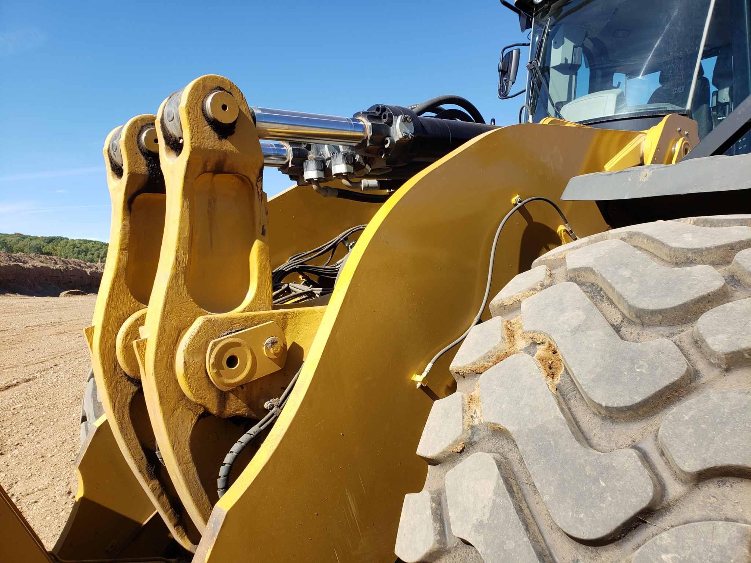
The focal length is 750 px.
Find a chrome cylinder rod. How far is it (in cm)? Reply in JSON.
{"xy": [307, 127], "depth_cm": 331.2}
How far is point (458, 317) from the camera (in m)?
3.146
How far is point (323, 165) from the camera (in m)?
3.926
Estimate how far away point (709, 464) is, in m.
2.112
